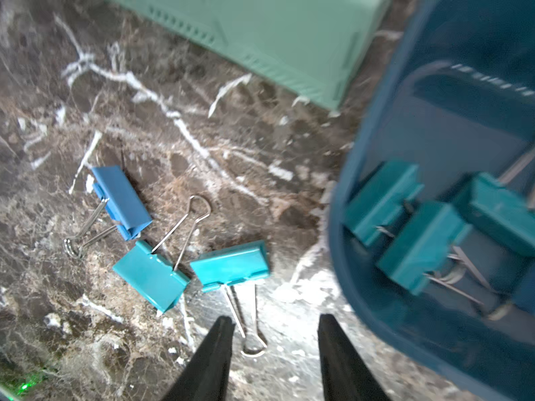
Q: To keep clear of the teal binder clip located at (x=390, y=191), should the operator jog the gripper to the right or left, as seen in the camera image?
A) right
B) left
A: B) left
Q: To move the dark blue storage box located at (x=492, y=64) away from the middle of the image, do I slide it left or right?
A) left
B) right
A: B) right
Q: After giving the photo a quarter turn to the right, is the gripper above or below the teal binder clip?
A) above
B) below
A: A) above
